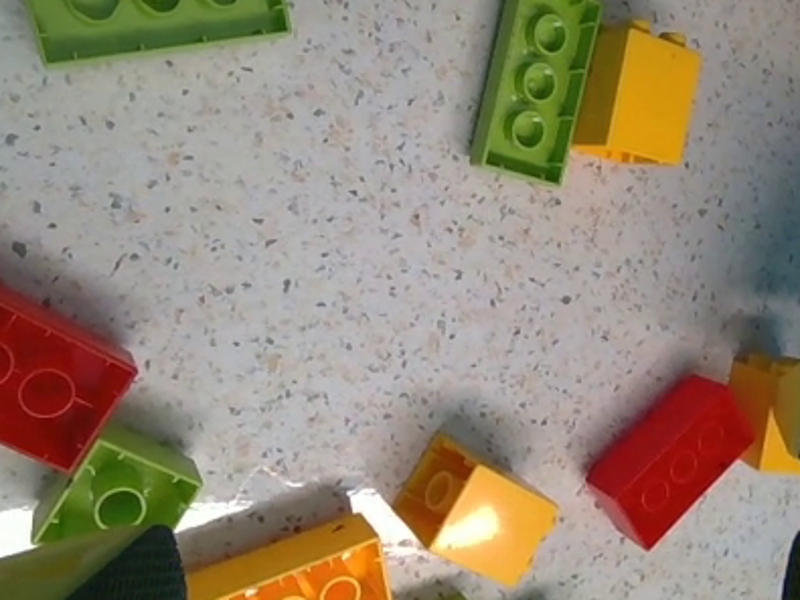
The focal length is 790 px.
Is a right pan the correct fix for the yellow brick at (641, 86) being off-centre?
yes
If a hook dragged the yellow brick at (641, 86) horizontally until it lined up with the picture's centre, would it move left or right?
left
